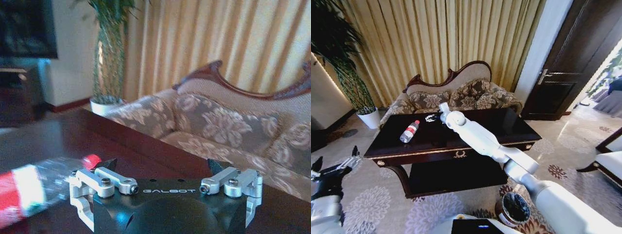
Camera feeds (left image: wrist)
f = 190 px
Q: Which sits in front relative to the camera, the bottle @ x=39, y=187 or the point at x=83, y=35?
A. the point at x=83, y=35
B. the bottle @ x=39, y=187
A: B
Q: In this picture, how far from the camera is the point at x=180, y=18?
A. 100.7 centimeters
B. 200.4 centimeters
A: B
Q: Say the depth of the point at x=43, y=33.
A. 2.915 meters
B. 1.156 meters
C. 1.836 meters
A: C
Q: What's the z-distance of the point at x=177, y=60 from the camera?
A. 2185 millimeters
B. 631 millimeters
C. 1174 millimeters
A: A
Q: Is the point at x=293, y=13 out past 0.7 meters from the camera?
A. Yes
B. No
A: A
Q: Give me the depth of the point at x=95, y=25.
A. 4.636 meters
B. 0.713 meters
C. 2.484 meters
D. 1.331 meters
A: C
